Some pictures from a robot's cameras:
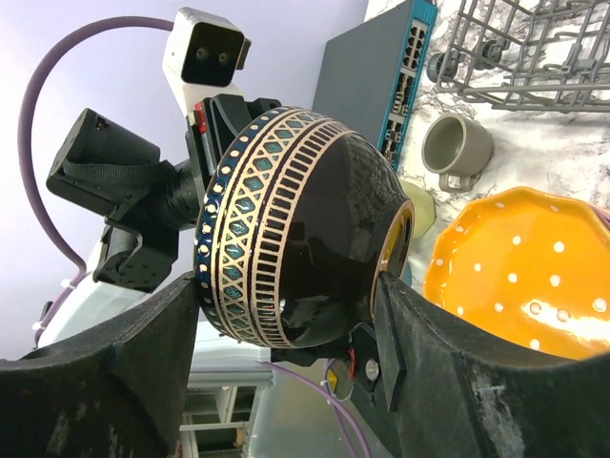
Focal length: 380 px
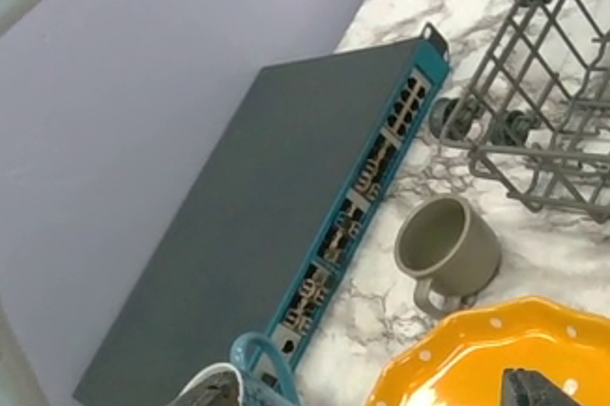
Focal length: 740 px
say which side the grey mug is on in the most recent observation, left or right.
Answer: right
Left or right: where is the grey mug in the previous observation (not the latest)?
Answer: right
